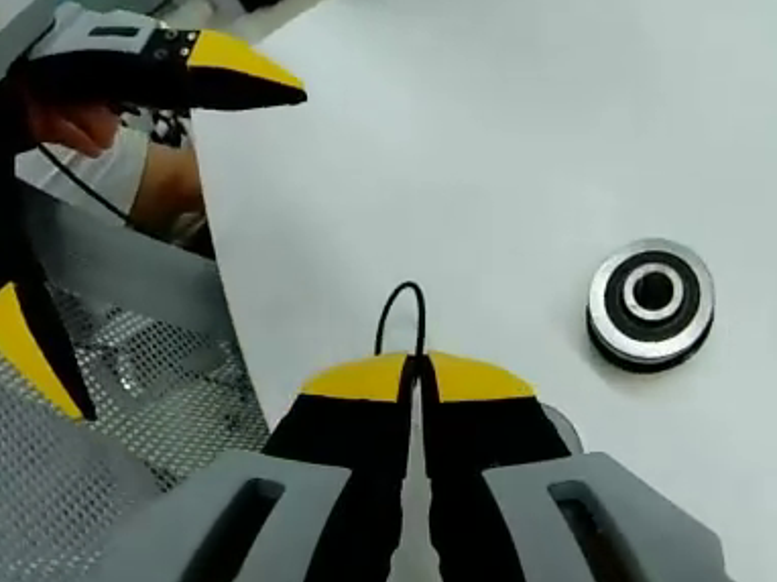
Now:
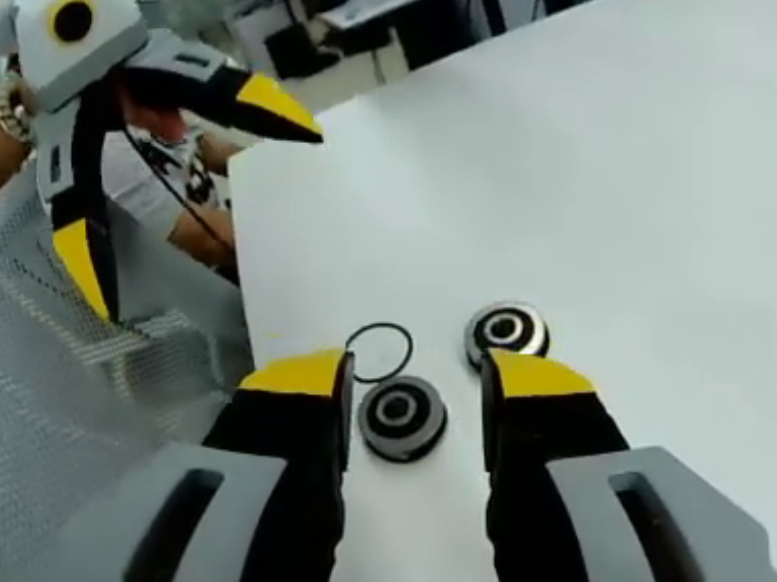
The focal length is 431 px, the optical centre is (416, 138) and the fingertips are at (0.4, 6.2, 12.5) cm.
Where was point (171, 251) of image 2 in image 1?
[130, 234]
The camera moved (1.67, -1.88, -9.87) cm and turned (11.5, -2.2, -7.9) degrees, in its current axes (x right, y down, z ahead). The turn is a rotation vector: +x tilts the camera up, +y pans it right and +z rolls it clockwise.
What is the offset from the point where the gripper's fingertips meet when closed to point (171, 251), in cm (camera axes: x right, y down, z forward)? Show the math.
Match in image 1: (130, 234)
Lens distortion: too large to triangulate
Depth by eye: about 29.1 cm
Right of the camera: about -19.2 cm
Down from the camera: about 8.9 cm
Offset = (right, down, depth) - fingertips = (-19.2, 8.9, 29.1) - (0.4, 6.2, 12.5) = (-19.6, 2.7, 16.6) cm
Between the fingers? no
